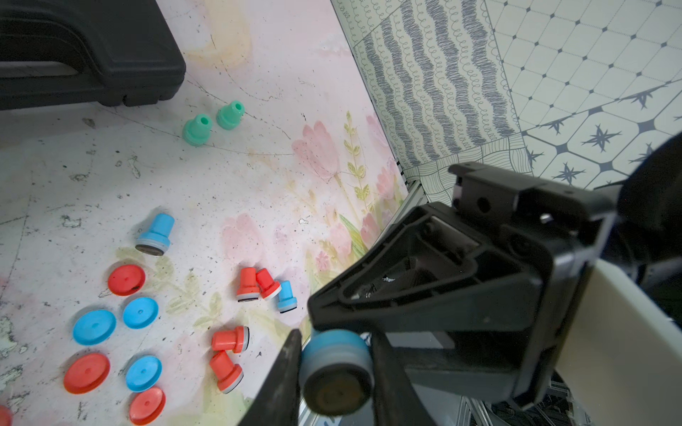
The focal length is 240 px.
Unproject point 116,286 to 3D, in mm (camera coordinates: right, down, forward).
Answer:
(-200, 68, 217)

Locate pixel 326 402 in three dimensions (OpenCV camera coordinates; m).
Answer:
(-0.003, 0.060, 0.079)

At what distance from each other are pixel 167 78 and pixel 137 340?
0.233 m

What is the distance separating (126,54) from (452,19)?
0.586m

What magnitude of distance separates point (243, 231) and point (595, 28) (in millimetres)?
657

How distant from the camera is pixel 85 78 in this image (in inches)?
7.66

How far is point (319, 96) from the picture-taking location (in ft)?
1.526

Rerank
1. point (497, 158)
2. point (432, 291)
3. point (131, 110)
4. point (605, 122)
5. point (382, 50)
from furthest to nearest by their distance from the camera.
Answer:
point (382, 50), point (497, 158), point (605, 122), point (131, 110), point (432, 291)

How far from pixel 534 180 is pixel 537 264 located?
0.035m

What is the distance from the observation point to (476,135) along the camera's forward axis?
1.919 feet

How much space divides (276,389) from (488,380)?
0.284ft

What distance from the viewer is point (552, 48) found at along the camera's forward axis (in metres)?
0.448

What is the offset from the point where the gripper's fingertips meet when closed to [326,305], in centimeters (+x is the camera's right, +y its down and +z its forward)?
(-0.4, -1.4, 0.0)

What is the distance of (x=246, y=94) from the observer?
1.152 ft

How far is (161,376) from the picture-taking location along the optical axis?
231 mm

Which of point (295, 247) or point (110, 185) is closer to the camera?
point (110, 185)

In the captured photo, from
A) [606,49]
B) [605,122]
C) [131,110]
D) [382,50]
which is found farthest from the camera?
[382,50]

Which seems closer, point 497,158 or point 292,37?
point 292,37

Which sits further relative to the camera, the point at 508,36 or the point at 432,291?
the point at 508,36

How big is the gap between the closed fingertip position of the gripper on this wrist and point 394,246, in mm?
49

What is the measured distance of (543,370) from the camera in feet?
0.335

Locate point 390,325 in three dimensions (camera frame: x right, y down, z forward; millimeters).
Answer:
(20, 41, 88)

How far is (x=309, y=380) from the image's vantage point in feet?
0.247

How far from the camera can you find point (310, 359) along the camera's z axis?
0.078 metres

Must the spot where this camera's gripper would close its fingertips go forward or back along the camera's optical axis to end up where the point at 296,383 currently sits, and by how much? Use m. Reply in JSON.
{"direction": "back", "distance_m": 0.024}

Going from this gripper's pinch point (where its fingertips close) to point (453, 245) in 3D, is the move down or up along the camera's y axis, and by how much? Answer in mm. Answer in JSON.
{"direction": "up", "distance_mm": 35}

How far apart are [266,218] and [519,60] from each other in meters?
0.569
